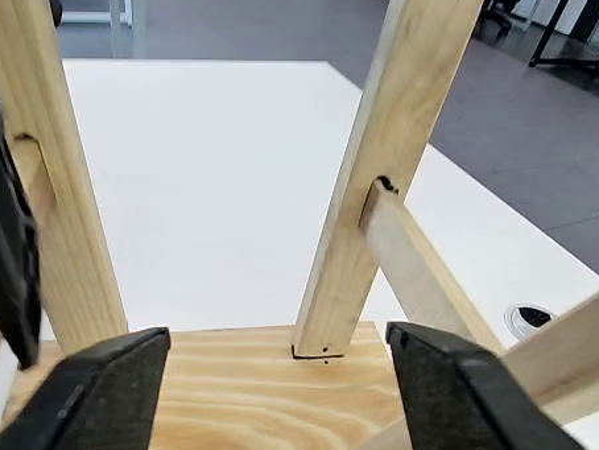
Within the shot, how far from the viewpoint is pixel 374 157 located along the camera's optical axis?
0.193 m

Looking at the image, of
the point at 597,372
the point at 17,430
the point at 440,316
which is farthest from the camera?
the point at 440,316

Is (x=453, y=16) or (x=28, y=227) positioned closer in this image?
(x=28, y=227)

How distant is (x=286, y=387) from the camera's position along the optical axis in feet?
0.798

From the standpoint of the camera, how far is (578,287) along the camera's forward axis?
38.3 cm

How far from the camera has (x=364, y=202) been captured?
0.202 meters

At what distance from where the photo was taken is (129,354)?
77 millimetres

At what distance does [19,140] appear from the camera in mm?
155

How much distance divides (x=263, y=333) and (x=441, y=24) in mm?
204

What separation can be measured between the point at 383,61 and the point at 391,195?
5.4 centimetres

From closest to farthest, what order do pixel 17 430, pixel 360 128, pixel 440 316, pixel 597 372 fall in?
1. pixel 17 430
2. pixel 597 372
3. pixel 440 316
4. pixel 360 128

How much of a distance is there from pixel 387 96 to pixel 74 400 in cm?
16.2

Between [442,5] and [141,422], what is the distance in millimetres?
171

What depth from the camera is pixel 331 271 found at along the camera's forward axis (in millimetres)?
223

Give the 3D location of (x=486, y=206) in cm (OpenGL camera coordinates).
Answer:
(21.4, 1.9, -47.7)

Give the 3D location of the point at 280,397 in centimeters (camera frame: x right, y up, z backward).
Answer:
(-1.2, -10.8, -23.6)

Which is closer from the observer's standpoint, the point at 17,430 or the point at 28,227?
the point at 17,430

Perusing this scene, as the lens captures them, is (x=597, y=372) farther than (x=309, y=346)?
No

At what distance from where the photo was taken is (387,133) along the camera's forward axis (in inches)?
7.44

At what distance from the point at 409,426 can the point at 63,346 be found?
0.658 feet

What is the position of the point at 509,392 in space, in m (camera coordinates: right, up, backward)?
(0.034, -0.027, -0.061)

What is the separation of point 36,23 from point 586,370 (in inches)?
7.38

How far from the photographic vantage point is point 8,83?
14.6cm
